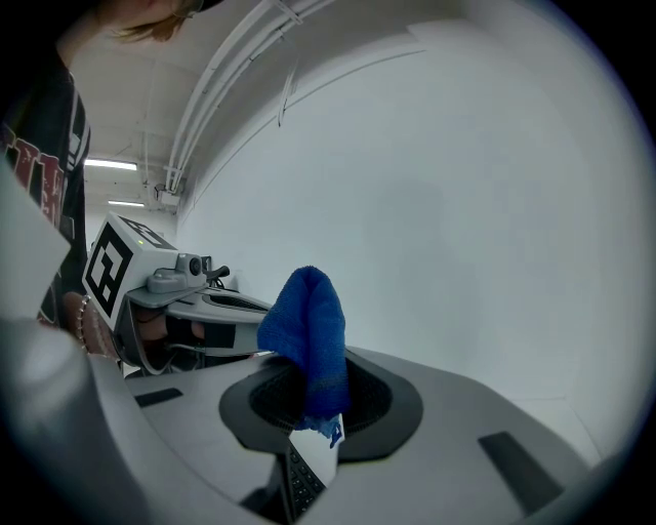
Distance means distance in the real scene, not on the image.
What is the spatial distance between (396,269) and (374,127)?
1.643ft

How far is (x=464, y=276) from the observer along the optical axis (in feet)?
1.02

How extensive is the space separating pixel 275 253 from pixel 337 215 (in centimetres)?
35.1

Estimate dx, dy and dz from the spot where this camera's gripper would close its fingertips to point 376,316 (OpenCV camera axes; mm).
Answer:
(160, 100, 342)

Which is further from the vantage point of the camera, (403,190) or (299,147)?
(299,147)

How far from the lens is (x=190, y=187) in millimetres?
1800

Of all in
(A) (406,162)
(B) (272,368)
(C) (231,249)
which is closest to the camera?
(B) (272,368)

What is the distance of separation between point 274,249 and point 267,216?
18.7 cm

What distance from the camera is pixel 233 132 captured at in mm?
1141

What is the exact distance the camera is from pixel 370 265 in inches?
18.08

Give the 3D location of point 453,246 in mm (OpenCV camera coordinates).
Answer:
(323, -50, 329)

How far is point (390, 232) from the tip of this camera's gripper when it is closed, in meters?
0.40

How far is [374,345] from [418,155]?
0.60 meters

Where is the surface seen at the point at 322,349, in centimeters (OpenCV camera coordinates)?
(-0.2, 4.8, 8.3)

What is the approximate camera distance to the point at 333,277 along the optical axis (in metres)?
0.53

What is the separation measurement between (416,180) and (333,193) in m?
0.28

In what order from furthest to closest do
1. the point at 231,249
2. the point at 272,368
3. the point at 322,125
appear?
the point at 231,249
the point at 322,125
the point at 272,368

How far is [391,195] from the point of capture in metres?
0.42

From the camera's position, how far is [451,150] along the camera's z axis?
1.001ft

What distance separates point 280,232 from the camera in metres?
0.68

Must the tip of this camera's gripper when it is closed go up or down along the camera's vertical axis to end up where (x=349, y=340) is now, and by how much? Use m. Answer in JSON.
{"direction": "down", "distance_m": 0.204}

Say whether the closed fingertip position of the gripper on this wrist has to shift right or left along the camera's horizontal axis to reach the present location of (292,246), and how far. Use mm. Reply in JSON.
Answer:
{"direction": "left", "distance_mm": 135}

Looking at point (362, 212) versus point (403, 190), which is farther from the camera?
point (362, 212)

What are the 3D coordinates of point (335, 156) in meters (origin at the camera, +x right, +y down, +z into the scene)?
(0.035, -0.419, 0.519)

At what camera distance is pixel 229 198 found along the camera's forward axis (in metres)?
1.02

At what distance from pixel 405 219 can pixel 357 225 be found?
14.8cm

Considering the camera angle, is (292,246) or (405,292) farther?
(292,246)
